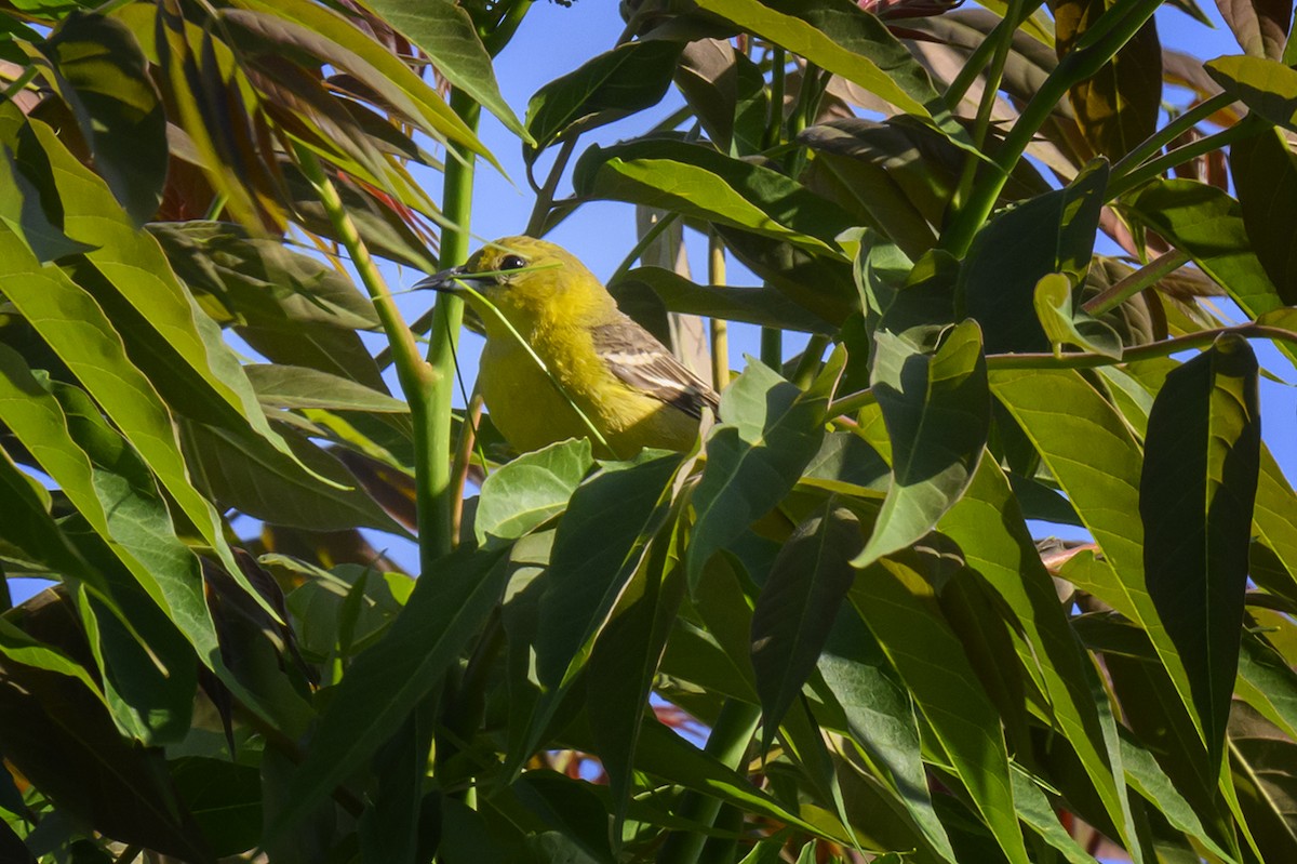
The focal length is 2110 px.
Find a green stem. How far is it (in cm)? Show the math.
Location: (442, 356)
Endpoints: (427, 570), (462, 91)
Size in pixels = sqrt((462 - 427)^2 + (570 - 91)^2) = 480 px
Actual size: about 11.5 cm
Distance from the camera = focal length * actual size / size in pixels = 2110 * 11.5 / 480 = 50.6 cm
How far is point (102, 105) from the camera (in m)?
0.424
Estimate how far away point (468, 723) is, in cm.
47.7
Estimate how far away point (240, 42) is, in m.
0.443
